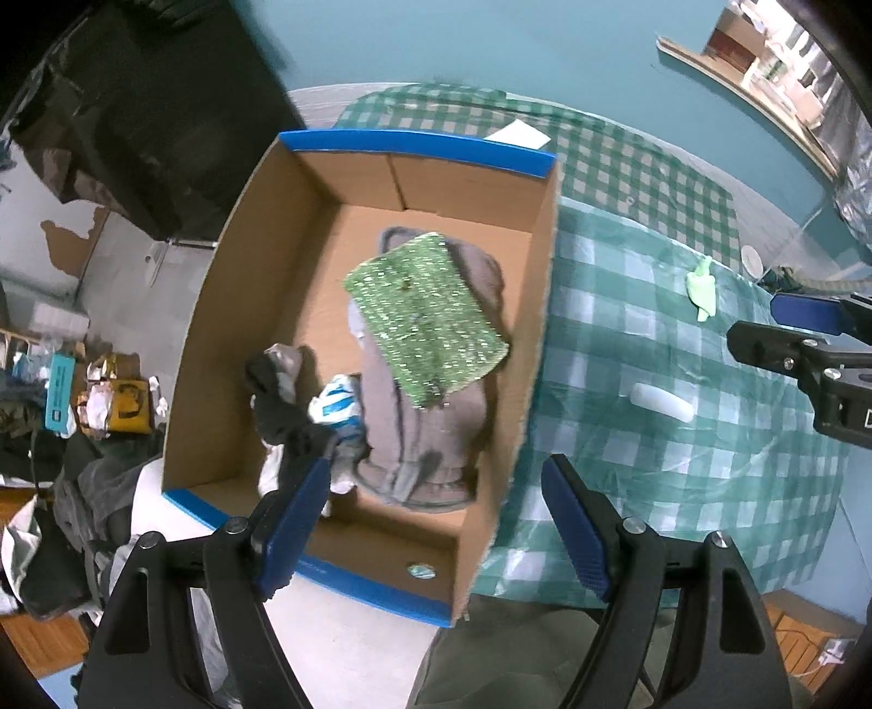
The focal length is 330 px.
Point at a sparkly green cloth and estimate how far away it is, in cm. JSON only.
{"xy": [431, 331], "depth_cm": 21.7}
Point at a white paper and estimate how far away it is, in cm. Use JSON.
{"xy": [516, 134], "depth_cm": 67.2}
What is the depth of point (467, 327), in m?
0.222
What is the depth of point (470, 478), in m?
0.240
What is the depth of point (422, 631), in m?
0.481
